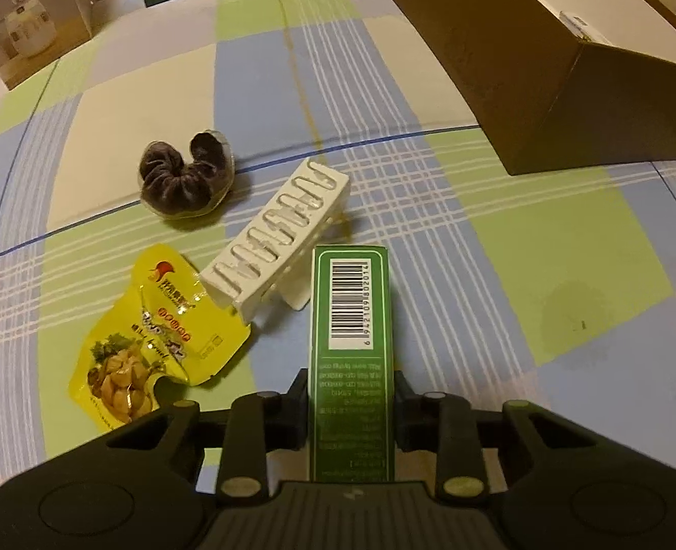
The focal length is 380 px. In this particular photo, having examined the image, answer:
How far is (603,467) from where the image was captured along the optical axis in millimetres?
54

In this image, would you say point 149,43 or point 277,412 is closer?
point 277,412

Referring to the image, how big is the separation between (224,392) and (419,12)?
353 mm

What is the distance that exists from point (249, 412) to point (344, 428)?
4.5 centimetres

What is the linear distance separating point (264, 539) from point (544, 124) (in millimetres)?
236

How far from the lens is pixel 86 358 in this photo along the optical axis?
0.582 ft

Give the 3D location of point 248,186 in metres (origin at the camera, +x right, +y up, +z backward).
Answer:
(-0.057, 0.057, -0.235)

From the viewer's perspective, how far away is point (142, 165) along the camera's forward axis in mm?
201

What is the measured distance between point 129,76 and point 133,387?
297 mm

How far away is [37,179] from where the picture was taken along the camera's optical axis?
245mm

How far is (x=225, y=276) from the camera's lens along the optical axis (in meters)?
0.16

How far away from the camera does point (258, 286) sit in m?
0.16

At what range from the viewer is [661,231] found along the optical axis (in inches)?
8.75

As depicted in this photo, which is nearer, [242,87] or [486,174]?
[486,174]

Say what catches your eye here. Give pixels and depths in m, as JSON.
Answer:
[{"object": "brown open box", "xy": [557, 59], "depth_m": 0.153}, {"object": "long green box", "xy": [352, 315], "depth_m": 0.138}, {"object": "dark scrunchie", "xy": [185, 177], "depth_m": 0.200}, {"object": "white hair clip", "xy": [282, 238], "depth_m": 0.173}, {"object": "yellow snack packet", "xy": [154, 340], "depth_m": 0.173}]

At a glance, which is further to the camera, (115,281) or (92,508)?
(115,281)

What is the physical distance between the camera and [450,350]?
190mm

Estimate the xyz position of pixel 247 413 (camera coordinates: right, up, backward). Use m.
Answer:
(-0.023, -0.034, -0.089)
